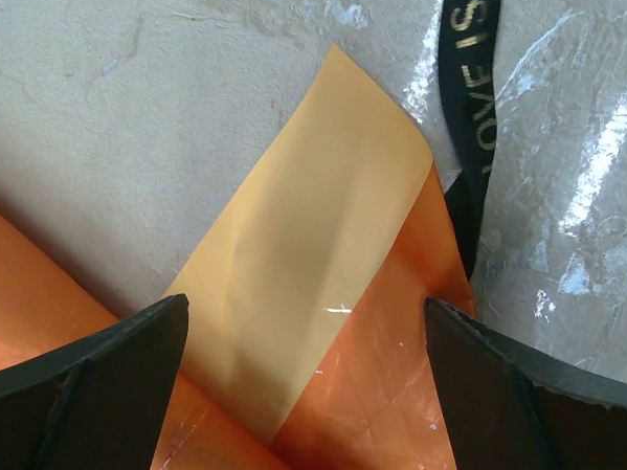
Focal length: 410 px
(1) the depth at the surface at (278, 198)?
Options: 12.6 inches | 48.8 inches | 6.4 inches | 24.8 inches
Solution: 6.4 inches
(2) distance camera the surface at (162, 51)
Options: 9.4 inches | 6.6 inches
Solution: 6.6 inches
(3) I want to know how far the surface at (604, 22) is from the camera.
Options: 2.1 inches | 4.5 inches | 0.9 inches | 0.4 inches
Solution: 4.5 inches
(4) How far back from the lens is the surface at (40, 59)?
Options: 56.3 inches | 14.7 inches | 28.7 inches | 7.5 inches
Solution: 7.5 inches
(5) Distance of the surface at (162, 51) relative to the surface at (278, 198)?
Options: 1.3 inches | 4.6 inches | 3.0 inches | 2.0 inches
Solution: 3.0 inches
